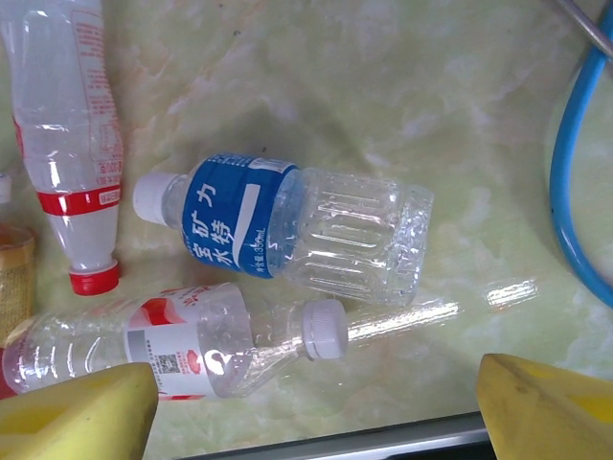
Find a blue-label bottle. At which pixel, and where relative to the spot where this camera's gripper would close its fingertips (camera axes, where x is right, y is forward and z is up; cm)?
(288, 230), offset (-1.2, 8.8, 3.7)

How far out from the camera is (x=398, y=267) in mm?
171

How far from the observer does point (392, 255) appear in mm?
171

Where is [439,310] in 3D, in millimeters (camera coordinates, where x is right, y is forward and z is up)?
(78, 224, -48)

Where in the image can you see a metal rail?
(335, 448)

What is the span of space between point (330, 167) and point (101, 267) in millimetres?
172

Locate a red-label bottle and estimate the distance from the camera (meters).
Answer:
[191,340], 0.199 meters

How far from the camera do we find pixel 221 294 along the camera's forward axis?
0.226m

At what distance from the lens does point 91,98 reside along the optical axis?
8.63 inches

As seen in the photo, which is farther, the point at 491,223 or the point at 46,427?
the point at 491,223

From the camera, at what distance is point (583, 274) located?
0.196m

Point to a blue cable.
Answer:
(560, 191)

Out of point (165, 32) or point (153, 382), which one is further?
point (165, 32)

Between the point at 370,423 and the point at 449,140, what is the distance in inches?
7.37

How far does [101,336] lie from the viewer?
0.222 meters

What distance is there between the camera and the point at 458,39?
0.198 metres

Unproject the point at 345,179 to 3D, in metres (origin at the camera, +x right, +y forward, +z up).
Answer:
(0.019, 0.193, 0.026)

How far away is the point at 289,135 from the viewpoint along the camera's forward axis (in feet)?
0.751

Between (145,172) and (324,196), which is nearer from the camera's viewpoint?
(324,196)

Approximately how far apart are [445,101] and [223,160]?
0.125 meters

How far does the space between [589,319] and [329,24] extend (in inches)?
8.68
